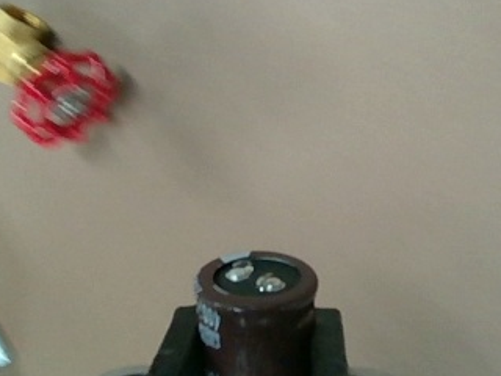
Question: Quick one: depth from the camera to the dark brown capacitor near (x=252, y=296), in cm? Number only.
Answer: 14.0

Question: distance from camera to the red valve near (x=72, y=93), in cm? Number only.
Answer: 27.8

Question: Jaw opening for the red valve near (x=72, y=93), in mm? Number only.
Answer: 48

